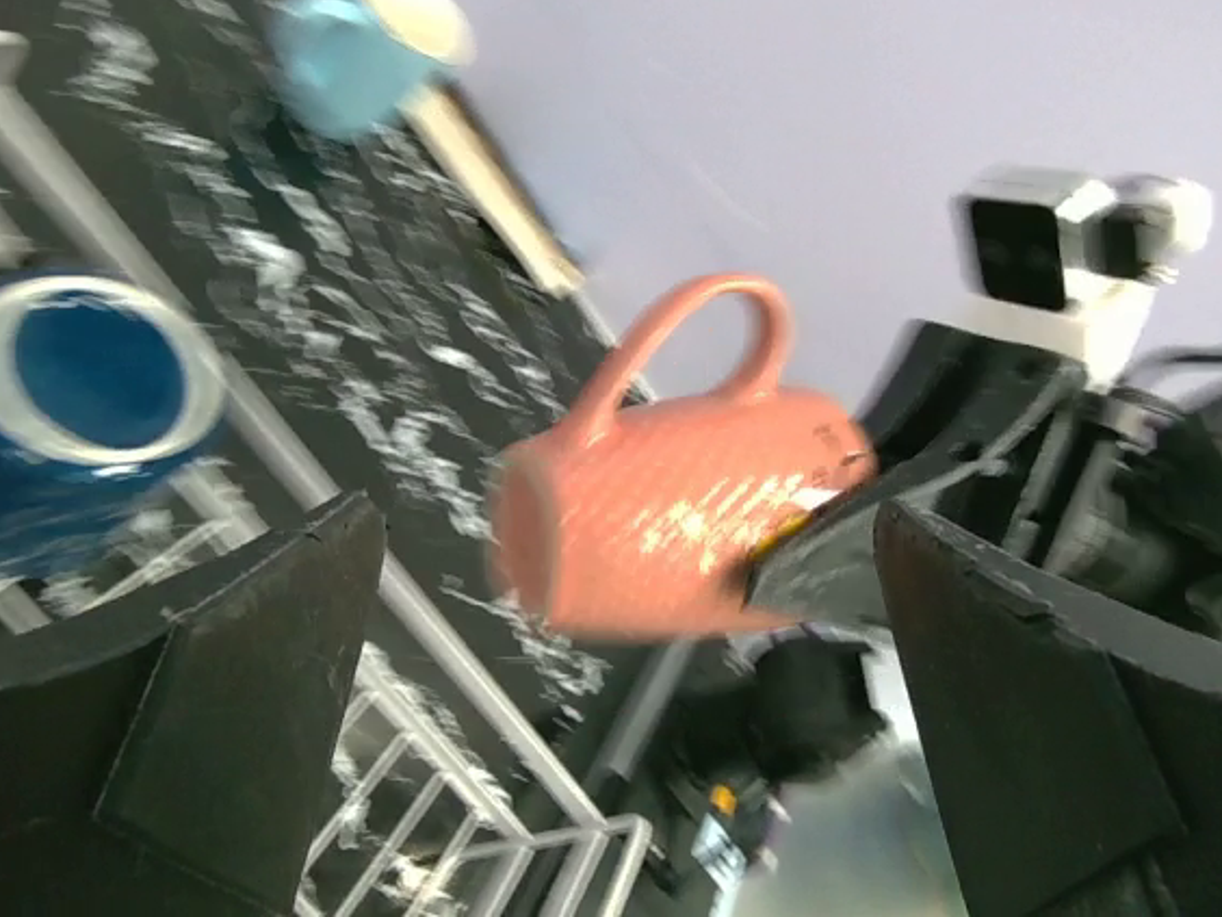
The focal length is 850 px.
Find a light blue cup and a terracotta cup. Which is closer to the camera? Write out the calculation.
Light blue cup: at (362, 40), depth ≈ 52.4 cm
Terracotta cup: at (631, 510), depth ≈ 23.0 cm
Compare the depths: 23.0 < 52.4
Closer to the camera: terracotta cup
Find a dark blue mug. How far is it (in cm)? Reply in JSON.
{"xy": [83, 384], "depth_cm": 27.2}
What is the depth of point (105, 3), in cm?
50.4
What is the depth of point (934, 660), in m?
0.122
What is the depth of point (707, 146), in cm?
74.1
